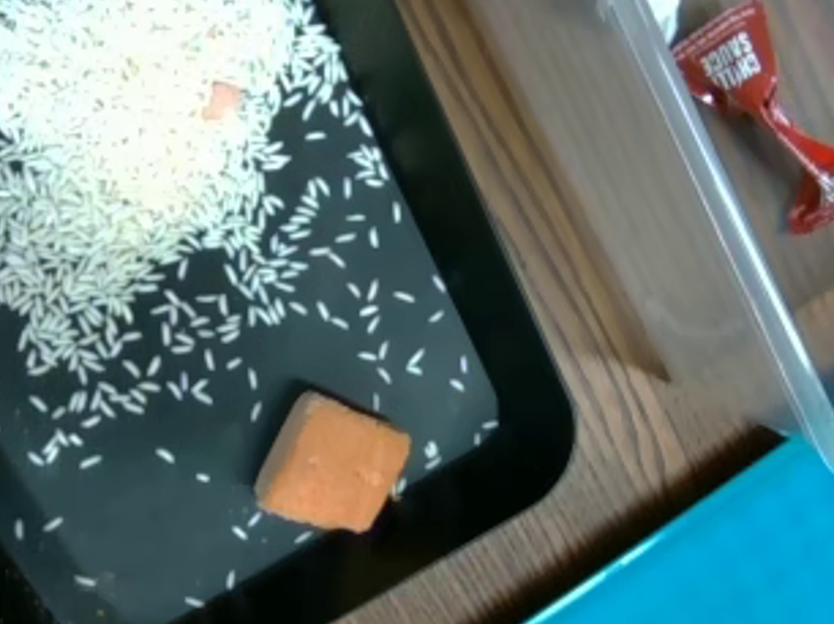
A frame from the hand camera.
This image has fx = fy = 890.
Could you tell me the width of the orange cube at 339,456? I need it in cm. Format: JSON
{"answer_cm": 4.0}

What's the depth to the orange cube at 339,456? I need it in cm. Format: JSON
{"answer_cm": 27.3}

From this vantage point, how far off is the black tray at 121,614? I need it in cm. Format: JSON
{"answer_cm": 29.3}

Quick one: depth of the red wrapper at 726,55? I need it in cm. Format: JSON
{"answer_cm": 27.8}

